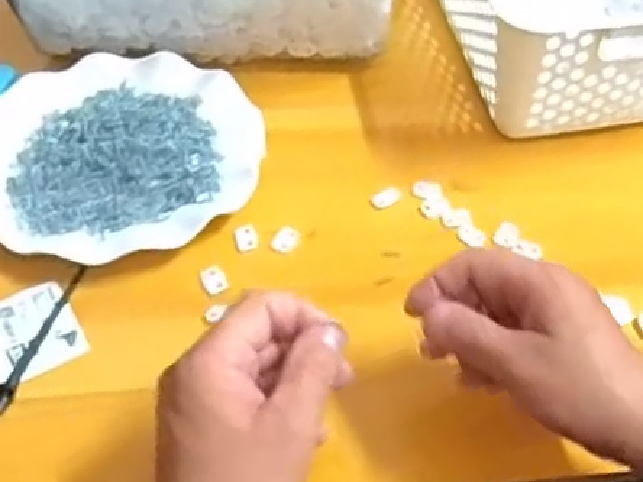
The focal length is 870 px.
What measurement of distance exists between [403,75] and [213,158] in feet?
0.55

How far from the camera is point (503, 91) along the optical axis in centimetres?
58.6

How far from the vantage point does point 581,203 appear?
58.0 centimetres

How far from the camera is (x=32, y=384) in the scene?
505 millimetres

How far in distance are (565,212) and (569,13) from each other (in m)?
0.23

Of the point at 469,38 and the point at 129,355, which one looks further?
the point at 469,38

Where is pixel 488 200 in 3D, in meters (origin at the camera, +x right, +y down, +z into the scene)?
(0.114, -0.028, 0.581)

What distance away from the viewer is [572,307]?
15.52 inches

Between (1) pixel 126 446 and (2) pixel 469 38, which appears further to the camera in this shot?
(2) pixel 469 38

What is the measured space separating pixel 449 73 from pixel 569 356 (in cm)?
33.1

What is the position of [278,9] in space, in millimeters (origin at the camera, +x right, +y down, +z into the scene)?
(-29, -163, 615)

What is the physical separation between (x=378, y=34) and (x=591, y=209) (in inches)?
7.97

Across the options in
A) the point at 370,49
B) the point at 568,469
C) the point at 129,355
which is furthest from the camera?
the point at 370,49

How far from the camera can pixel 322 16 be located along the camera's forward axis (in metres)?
0.62

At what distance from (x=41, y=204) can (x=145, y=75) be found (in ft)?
0.43

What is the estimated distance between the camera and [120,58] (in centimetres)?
64.6

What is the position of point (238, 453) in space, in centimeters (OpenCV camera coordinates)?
(-3.4, 8.9, 37.2)

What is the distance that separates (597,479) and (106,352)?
28.3 cm

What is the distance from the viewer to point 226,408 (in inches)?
14.86

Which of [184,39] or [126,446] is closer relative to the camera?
[126,446]

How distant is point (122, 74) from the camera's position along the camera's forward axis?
2.109 ft

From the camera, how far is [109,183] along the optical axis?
577 mm

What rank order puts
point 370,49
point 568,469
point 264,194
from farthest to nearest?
point 370,49
point 264,194
point 568,469
